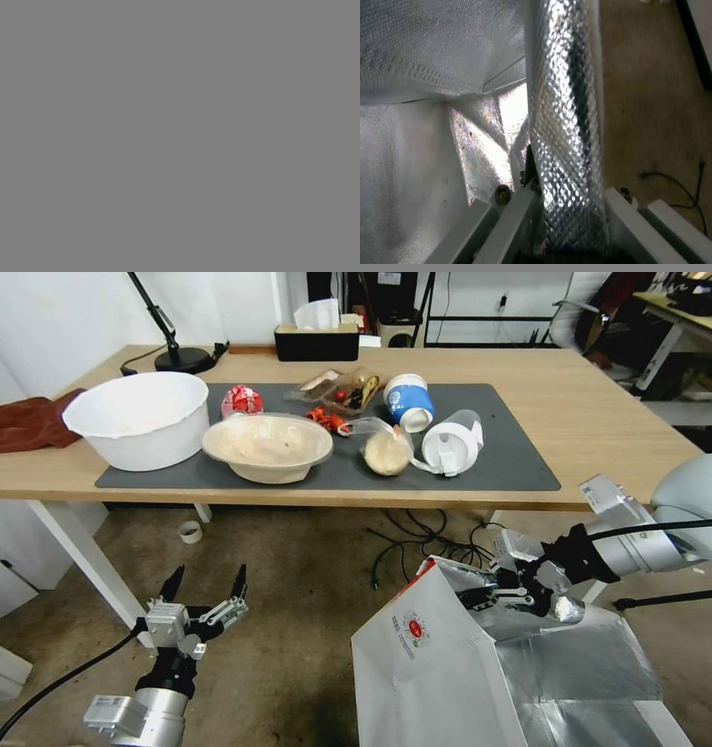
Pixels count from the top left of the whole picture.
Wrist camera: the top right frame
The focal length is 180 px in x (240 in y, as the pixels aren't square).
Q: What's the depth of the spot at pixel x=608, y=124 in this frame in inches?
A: approx. 33.1 inches
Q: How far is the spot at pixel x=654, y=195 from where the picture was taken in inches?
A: approx. 29.7 inches
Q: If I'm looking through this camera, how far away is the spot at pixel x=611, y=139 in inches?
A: approx. 32.4 inches
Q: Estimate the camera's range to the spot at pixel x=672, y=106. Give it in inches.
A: approx. 33.7 inches
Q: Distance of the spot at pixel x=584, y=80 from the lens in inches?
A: approx. 2.8 inches
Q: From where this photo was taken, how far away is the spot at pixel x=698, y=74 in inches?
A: approx. 35.1 inches
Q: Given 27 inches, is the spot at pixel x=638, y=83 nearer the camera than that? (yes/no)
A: no
